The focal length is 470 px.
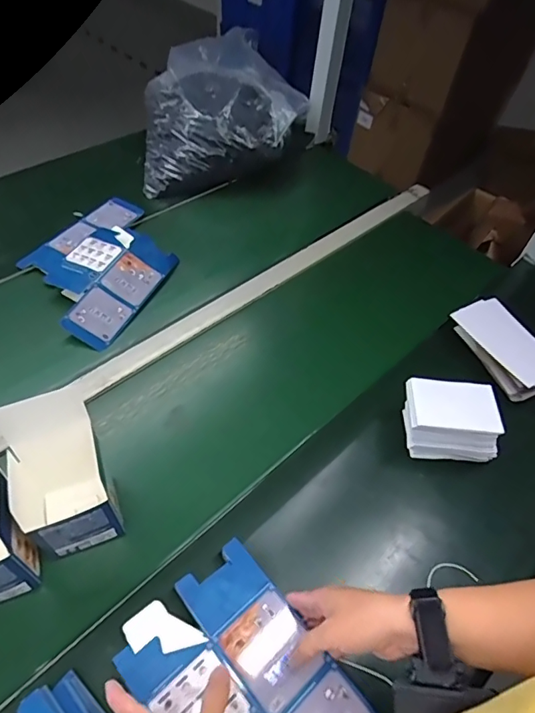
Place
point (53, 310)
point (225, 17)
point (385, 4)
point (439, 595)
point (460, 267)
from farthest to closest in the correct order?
point (225, 17) → point (385, 4) → point (460, 267) → point (53, 310) → point (439, 595)

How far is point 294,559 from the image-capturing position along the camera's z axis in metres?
0.551

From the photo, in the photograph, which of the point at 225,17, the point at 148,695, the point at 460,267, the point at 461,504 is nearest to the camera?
the point at 148,695

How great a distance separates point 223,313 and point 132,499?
0.329m

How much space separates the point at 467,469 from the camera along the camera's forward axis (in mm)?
631

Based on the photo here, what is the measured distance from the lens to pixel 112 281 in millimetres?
750

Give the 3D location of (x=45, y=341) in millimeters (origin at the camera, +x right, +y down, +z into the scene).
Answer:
(-330, -22, 706)

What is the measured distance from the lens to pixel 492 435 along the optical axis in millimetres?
581

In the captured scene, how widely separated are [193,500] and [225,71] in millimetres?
853

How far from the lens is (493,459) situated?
641 mm

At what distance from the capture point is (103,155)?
0.959 m

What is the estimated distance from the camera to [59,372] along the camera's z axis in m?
0.700

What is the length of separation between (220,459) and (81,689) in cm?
30.7

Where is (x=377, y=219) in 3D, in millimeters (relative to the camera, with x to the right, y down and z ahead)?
(224, -278, 964)

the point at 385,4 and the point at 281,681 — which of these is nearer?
the point at 281,681

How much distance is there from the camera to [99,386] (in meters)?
0.665

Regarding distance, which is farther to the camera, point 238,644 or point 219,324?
point 219,324

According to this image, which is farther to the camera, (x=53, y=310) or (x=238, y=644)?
(x=53, y=310)

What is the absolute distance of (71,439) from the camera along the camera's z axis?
510 mm

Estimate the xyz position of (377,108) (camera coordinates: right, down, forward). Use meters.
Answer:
(0.424, -0.958, 1.828)

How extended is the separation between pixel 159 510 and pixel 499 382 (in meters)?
0.523

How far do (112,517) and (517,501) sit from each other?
0.501m

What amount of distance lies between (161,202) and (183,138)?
128 millimetres
